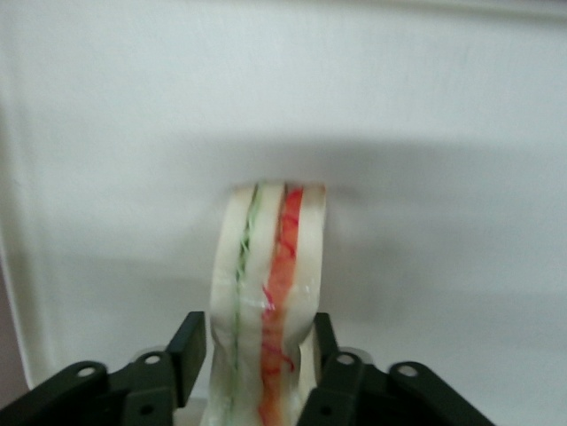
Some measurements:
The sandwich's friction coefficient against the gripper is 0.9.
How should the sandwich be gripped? Gently, without squashing it
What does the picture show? A wrapped sandwich with green and red-orange fillings sits between two black gripper fingers against a plain white surface.
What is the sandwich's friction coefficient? 0.9
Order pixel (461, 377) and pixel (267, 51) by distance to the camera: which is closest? Pixel (267, 51).
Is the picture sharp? No, it looks somewhat blurry and soft.
